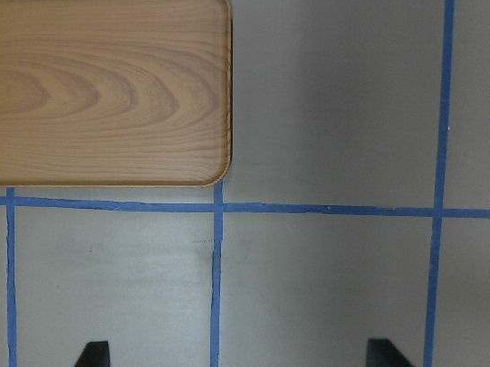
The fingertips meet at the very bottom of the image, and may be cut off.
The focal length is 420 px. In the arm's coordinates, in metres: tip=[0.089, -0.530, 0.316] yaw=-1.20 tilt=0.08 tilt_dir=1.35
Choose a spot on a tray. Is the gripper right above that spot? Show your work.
Tray: pixel (94, 85)
Going straight down, the gripper lands at: (232, 232)
Offset right in the image ≈ -0.153 m
Offset up in the image ≈ 0.169 m
Image right, in the arm's axes = (cos(yaw), sin(yaw)) = (cos(-1.20), sin(-1.20)) = (0.362, -0.932)
Image up, in the arm's axes = (-sin(yaw), cos(yaw)) = (0.932, 0.362)
Move = offset right × image right + offset up × image up = -0.153 × (0.362, -0.932) + 0.169 × (0.932, 0.362) = (0.102, 0.204) m
Goal = tip + move = (0.089, -0.530) + (0.102, 0.204) = (0.191, -0.326) m
Length of the move = √(0.102² + 0.204²) = 0.228 m
Lined up (within 0.02 m)? 0.228 ≥ 0.02, so no
